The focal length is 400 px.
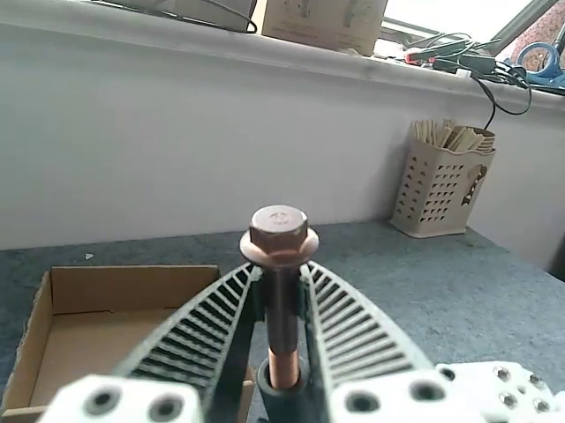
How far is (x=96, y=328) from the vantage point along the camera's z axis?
0.363 meters

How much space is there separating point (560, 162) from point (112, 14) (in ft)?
3.514

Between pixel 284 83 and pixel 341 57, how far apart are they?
98 mm

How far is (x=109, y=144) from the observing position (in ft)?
1.486

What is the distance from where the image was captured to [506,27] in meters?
1.157

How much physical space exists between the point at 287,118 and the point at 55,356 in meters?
0.390

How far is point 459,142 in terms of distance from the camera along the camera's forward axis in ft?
2.501

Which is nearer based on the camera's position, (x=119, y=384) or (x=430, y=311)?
(x=119, y=384)

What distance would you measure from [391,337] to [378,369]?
0.011 metres

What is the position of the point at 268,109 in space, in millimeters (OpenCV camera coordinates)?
(-19, -138, 537)

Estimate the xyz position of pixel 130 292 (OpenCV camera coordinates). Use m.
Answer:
(-0.144, 0.075, 0.377)

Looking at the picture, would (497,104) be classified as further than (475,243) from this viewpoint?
Yes

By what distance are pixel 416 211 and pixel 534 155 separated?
0.435m

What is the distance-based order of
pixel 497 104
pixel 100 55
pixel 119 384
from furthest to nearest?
pixel 497 104, pixel 100 55, pixel 119 384

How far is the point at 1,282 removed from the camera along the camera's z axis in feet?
1.311

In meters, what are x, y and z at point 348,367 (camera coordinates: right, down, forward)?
(0.014, 0.033, 0.085)

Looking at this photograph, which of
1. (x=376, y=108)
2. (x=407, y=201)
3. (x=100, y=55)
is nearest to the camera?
(x=100, y=55)

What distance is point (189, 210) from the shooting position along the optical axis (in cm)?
53.9

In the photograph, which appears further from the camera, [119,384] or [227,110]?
[227,110]

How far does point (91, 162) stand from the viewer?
45.1 cm

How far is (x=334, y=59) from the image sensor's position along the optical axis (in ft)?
1.833

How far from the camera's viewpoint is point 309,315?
103 mm

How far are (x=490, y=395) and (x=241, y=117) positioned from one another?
44.7 centimetres
